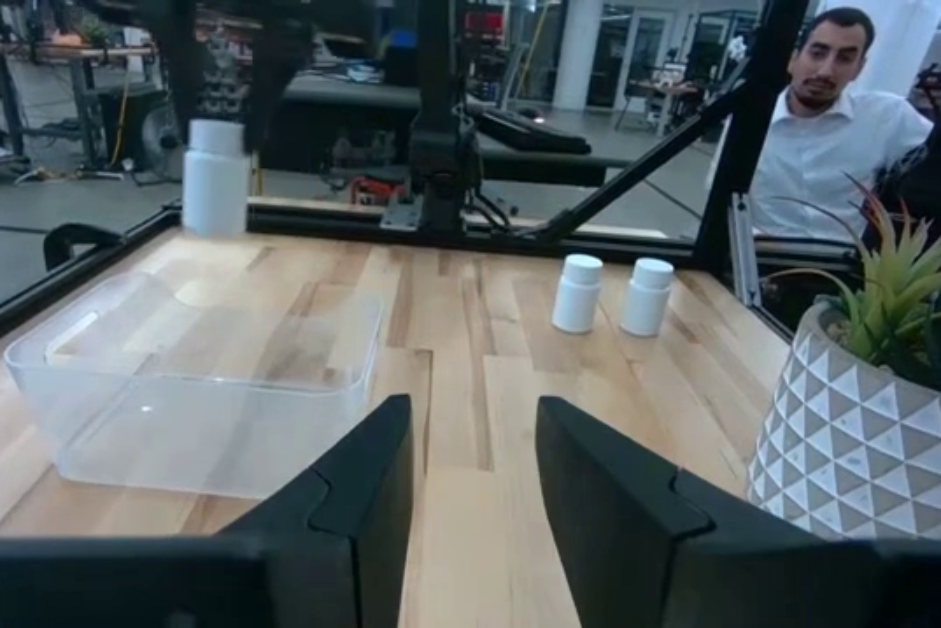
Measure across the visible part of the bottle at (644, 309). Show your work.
Real span ~ 7.4 cm
Edges: (638, 336), (656, 261)
Span in the image = sqrt((656 - 638)**2 + (336 - 261)**2) = 77 px
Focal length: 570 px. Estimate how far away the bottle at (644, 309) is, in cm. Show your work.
Depth = focal length * real span / span in the image = 570 * 7.4 / 77 = 54.8 cm
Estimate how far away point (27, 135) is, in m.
3.112
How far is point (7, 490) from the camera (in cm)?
32.2
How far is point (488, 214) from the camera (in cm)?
75.6
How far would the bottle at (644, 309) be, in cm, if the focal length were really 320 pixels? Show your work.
Depth = focal length * real span / span in the image = 320 * 7.4 / 77 = 30.8 cm
